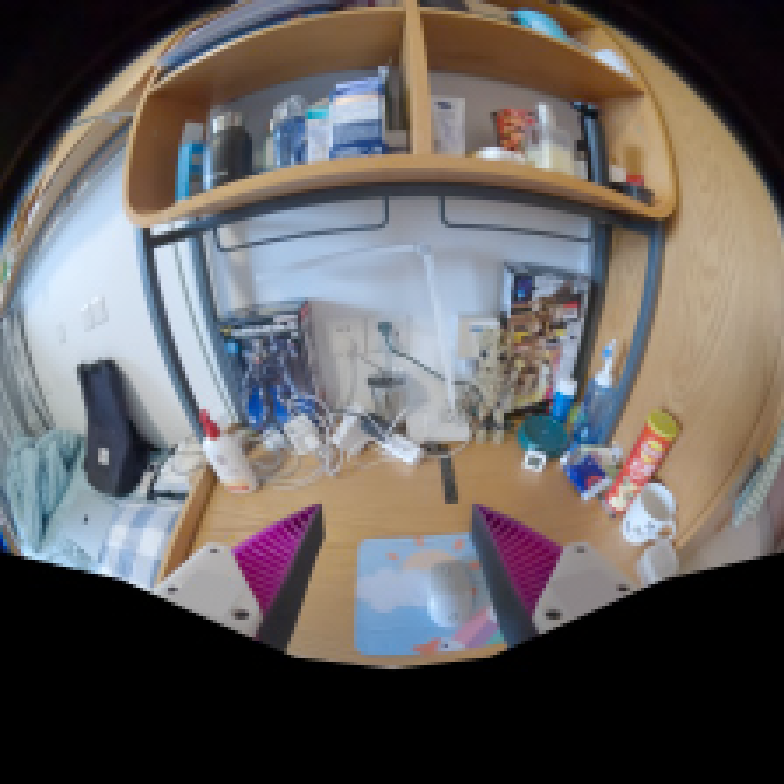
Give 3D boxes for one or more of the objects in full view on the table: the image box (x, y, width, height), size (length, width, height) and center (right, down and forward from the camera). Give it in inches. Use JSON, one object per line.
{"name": "white power strip", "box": [382, 434, 42, 32], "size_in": [2.9, 1.4, 2.0], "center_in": [0.9, 5.0, 24.1]}

